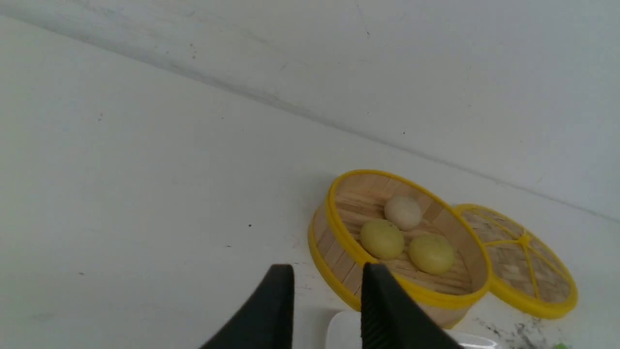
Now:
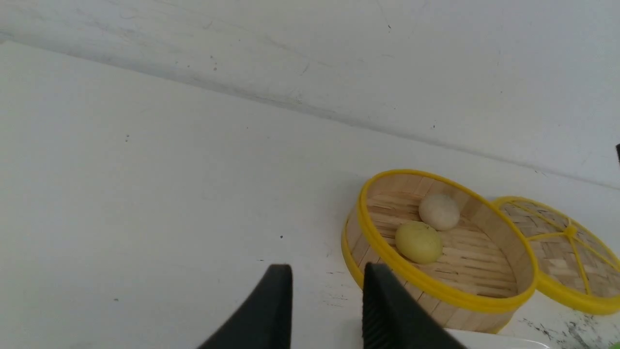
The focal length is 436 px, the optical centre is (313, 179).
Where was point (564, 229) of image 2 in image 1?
[518, 237]
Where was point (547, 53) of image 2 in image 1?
[513, 71]
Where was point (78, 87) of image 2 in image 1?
[52, 64]
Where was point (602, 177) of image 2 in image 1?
[557, 193]
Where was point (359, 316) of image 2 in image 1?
[324, 306]
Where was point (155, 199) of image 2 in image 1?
[125, 180]
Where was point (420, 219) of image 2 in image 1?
[385, 218]
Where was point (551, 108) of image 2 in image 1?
[514, 124]
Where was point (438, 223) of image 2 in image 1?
[401, 222]
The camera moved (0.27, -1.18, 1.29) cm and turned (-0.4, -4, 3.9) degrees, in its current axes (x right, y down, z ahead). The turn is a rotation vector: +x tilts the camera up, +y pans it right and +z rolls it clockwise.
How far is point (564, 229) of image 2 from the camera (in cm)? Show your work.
Same point in image 1: (518, 237)
Lens distortion: small
Without the rotation = (518, 237) rotated by (0.4, 4, -3.9) degrees = (560, 220)
Shift in y = 220 − 229 = -9 px, too small to triangulate
Depth ≈ 65.3 cm
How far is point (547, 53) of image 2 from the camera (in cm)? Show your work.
Same point in image 1: (513, 71)
Lens distortion: small
Without the rotation = (513, 71) rotated by (0.4, 4, -3.9) degrees = (543, 49)
Shift in x = 543 − 547 = -4 px, too small to triangulate
Depth ≈ 74.6 cm
